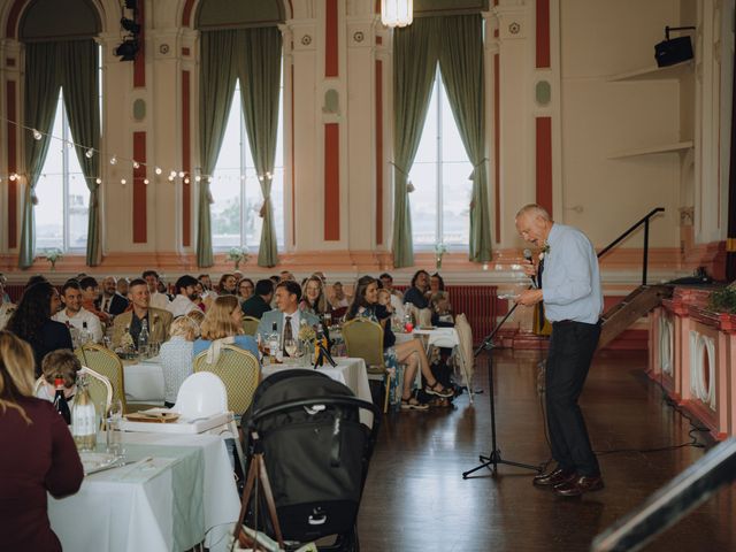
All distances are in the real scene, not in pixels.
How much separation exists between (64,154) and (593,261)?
42.5ft

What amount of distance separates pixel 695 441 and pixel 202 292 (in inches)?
266

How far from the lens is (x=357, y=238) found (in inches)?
543

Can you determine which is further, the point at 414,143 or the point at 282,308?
the point at 414,143

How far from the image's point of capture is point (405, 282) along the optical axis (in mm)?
13836

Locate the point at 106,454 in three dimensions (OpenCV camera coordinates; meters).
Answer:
(-0.98, 0.67, 3.11)

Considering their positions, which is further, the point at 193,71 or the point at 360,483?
the point at 193,71

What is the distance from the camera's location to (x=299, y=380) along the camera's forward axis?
3232 mm

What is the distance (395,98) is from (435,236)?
2456 millimetres

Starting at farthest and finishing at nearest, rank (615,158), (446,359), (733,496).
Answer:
(615,158) → (446,359) → (733,496)

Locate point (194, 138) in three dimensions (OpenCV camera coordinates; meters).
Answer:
(-3.07, -2.44, 14.70)

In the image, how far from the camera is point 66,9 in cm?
1497

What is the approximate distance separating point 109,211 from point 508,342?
24.1ft

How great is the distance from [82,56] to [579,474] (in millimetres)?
12983

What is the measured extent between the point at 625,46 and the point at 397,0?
546 cm

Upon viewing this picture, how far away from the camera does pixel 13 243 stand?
610 inches

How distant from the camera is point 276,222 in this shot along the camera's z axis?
1470 centimetres

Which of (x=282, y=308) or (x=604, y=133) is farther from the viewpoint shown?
(x=604, y=133)

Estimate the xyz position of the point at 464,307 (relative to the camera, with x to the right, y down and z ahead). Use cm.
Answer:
(158, 52, 1359)

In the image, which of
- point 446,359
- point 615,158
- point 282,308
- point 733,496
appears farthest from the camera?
point 615,158

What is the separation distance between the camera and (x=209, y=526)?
11.3 ft

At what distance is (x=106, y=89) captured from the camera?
14664 millimetres

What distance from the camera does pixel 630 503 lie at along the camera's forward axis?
4.79 m
